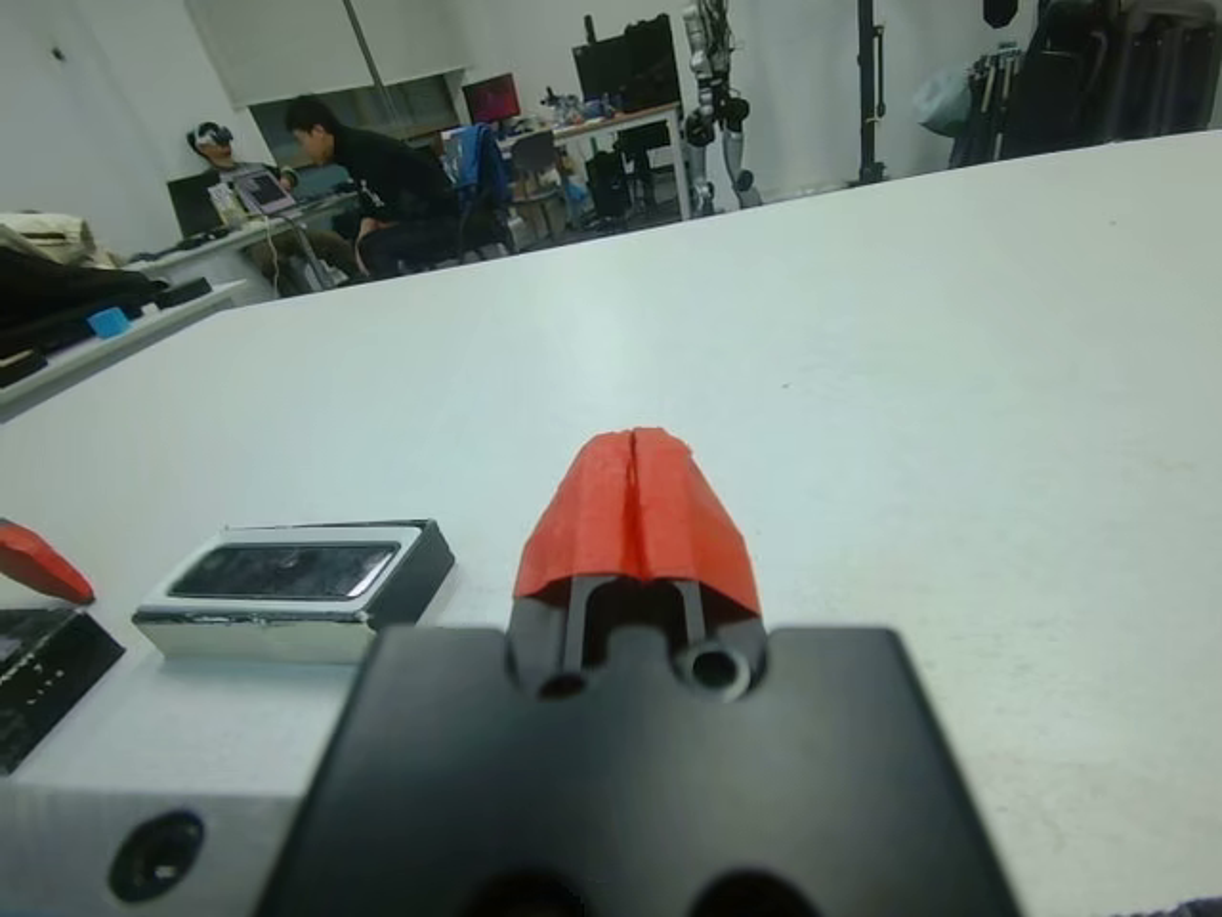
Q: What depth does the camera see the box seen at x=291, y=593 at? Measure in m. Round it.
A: 0.19 m
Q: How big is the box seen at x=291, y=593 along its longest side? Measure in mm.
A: 107 mm
